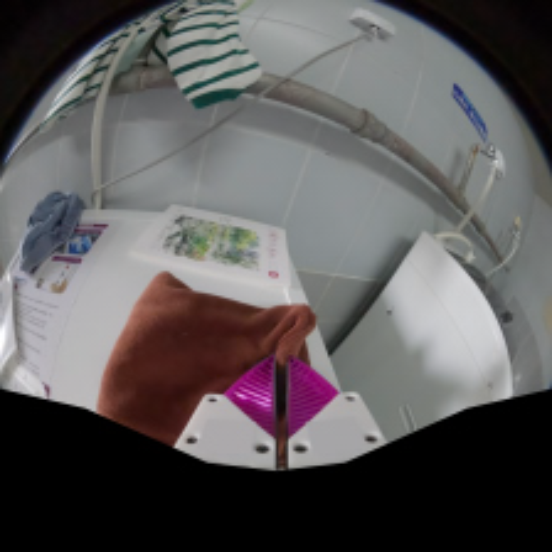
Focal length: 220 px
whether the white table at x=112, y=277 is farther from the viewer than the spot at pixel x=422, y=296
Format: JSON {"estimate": false}
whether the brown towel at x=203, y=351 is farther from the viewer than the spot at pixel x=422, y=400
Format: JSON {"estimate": false}
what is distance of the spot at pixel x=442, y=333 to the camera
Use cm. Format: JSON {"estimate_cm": 35.2}
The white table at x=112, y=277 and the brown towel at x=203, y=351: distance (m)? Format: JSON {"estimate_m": 0.174}
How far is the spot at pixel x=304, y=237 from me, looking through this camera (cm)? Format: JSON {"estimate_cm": 50.9}
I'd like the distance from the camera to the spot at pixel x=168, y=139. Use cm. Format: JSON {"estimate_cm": 30.3}
